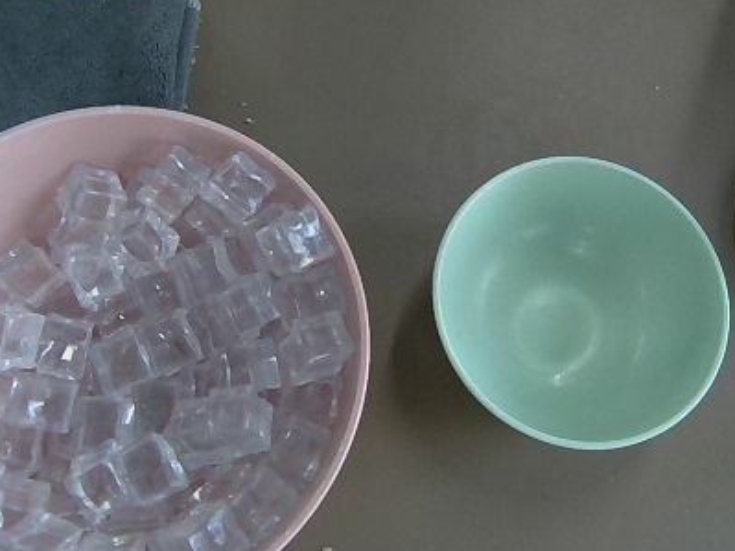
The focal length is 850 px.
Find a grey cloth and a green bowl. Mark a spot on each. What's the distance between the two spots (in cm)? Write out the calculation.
Grey cloth: pixel (45, 39), depth ≈ 45.2 cm
Green bowl: pixel (581, 284), depth ≈ 42.6 cm
Offset in the image plane ≈ 30.7 cm
Depth offset = 45.2 - 42.6 = 2.6 cm
Straight-line distance = sqrt(offset in the image plane^2 + depth offset^2) = sqrt(30.7^2 + 2.6^2) = 30.8 cm
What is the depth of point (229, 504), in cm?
32.5
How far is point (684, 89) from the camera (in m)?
0.48
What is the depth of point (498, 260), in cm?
41.9
